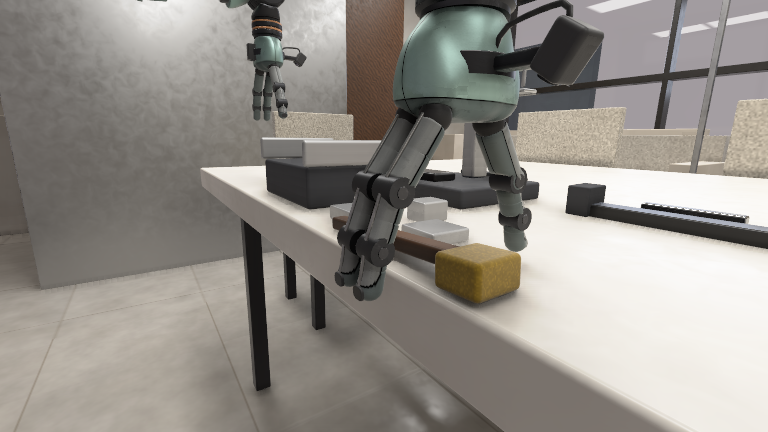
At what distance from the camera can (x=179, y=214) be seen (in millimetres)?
2311

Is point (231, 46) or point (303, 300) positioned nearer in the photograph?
point (303, 300)

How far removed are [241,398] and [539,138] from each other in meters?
1.56

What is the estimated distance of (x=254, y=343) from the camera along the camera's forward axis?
118.6 centimetres

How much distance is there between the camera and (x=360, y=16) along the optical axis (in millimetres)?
3961

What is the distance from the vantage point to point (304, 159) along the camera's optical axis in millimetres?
476

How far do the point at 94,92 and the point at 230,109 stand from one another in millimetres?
703

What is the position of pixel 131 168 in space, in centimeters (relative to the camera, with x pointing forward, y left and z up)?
(212.5, 150.6, 28.3)

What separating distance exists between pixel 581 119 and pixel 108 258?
2.63m

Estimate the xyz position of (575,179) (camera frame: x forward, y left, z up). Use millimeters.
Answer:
(922, -496, 95)

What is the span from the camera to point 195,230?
238.1cm

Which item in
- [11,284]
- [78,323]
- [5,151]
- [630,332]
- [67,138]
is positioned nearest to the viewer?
[630,332]

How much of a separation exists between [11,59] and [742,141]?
305.2cm

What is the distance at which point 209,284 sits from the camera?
2103 millimetres

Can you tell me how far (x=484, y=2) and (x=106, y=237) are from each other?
258.5 cm

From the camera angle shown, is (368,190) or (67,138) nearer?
(368,190)

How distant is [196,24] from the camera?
2.17 meters

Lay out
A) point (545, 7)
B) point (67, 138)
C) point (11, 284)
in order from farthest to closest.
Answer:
1. point (11, 284)
2. point (67, 138)
3. point (545, 7)

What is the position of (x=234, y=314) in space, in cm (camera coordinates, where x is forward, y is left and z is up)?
(175.4, 73.6, -48.5)

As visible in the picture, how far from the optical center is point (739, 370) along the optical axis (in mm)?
161

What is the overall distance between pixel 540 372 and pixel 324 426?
1.10m

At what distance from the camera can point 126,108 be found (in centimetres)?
205.9

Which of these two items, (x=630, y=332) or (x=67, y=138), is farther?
(x=67, y=138)
